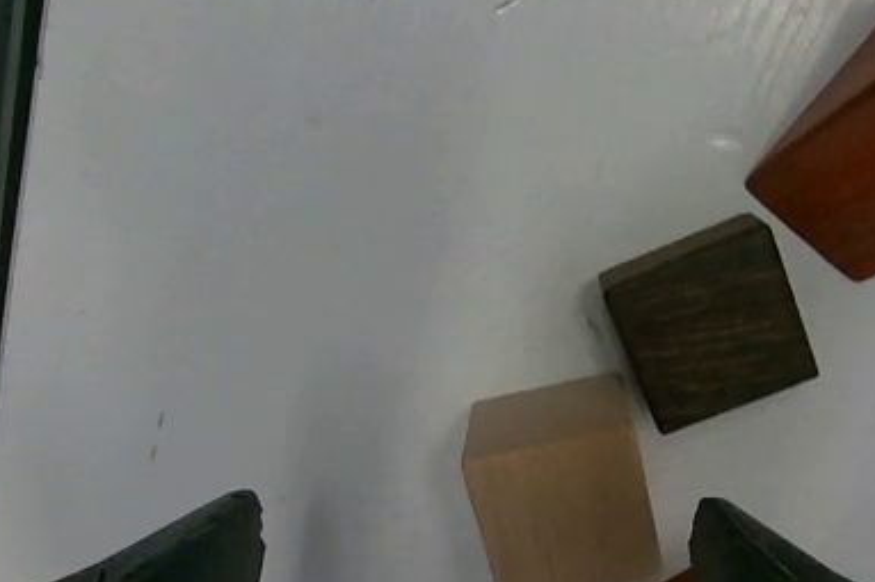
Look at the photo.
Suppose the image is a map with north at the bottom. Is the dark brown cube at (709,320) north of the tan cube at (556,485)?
no
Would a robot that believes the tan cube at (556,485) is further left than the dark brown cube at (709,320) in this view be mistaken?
no
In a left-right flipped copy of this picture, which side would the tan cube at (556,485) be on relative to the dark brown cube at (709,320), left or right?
right
